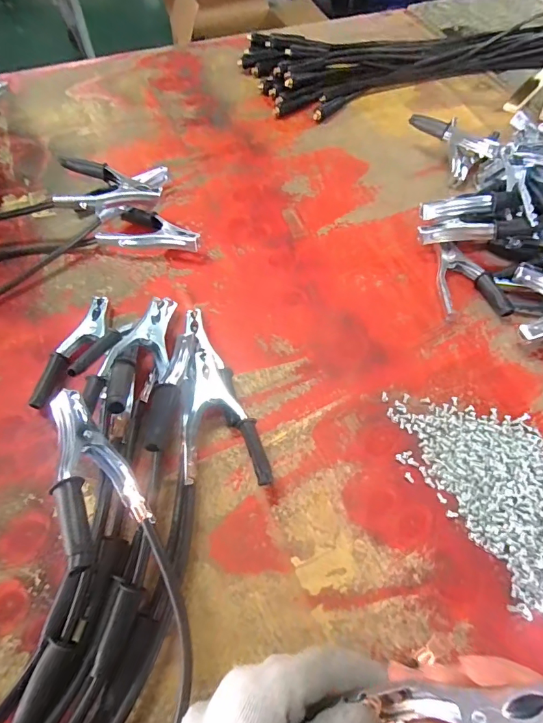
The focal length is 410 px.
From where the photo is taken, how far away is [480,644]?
338mm

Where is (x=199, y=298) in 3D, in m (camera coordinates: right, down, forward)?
(-0.093, -0.081, 0.518)

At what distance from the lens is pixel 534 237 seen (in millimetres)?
537

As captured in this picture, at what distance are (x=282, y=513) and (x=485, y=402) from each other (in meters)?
0.255

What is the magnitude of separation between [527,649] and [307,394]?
289 mm

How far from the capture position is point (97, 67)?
2.628 feet

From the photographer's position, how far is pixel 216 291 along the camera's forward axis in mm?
526

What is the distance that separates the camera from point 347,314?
1.680 feet

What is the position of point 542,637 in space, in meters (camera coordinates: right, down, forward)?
(0.228, 0.232, 0.341)

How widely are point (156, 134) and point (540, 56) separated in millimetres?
771

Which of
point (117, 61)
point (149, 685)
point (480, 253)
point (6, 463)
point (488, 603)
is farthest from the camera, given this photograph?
point (117, 61)

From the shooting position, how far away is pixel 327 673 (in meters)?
0.233

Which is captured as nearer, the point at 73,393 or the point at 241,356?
the point at 73,393

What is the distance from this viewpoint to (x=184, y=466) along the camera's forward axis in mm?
384

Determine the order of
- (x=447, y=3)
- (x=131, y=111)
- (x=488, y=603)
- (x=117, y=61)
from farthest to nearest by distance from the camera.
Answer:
(x=447, y=3) → (x=117, y=61) → (x=131, y=111) → (x=488, y=603)

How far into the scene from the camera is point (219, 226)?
23.01 inches

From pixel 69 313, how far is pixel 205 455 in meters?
0.256

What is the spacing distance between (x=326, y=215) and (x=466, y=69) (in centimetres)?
50.8

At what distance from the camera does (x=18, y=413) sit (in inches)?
16.90

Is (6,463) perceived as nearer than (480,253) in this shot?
Yes

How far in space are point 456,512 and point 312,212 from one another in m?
0.439

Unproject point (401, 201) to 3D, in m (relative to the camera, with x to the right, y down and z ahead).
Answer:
(0.194, -0.240, 0.607)

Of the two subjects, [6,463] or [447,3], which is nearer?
[6,463]
